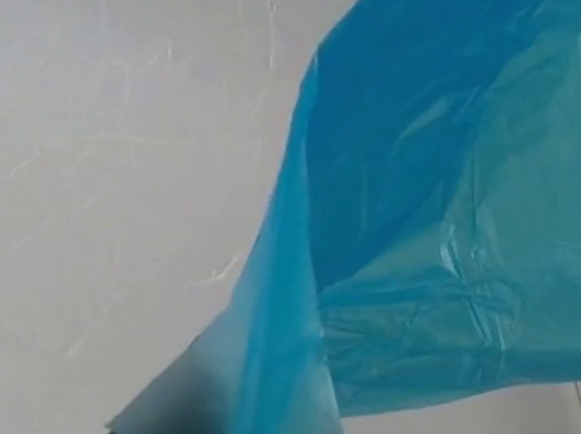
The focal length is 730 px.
Looking through the camera, the spot at pixel (263, 67) is about 471 millimetres away.
The segment joining the spot at pixel (98, 85) and the spot at pixel (49, 2) has a length of 55 millimetres.
As for the spot at pixel (2, 76) and the spot at pixel (200, 30), the farther away is the spot at pixel (200, 30).
The spot at pixel (221, 146) has a depth from the camera of 443 millimetres.
